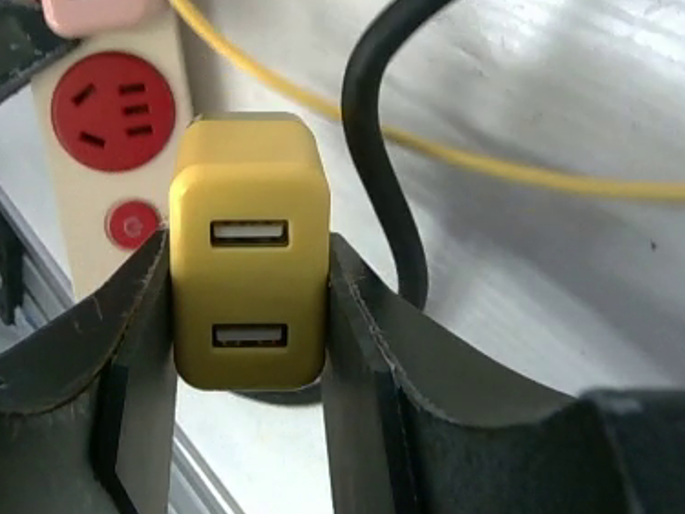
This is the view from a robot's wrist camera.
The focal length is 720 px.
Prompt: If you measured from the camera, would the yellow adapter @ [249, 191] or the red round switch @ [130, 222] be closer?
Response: The yellow adapter is closer to the camera.

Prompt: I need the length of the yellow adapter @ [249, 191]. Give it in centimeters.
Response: 4.8 cm, roughly.

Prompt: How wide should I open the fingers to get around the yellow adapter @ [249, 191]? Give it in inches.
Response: Close to 1.0 in.

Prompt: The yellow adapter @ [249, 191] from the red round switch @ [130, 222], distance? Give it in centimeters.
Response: ~11.0 cm

